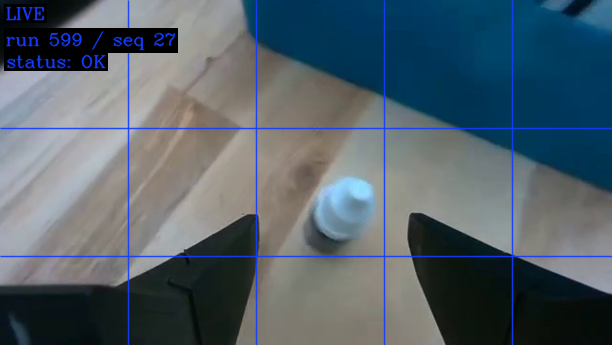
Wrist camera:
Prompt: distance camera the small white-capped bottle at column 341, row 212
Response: It's 3.6 inches away.

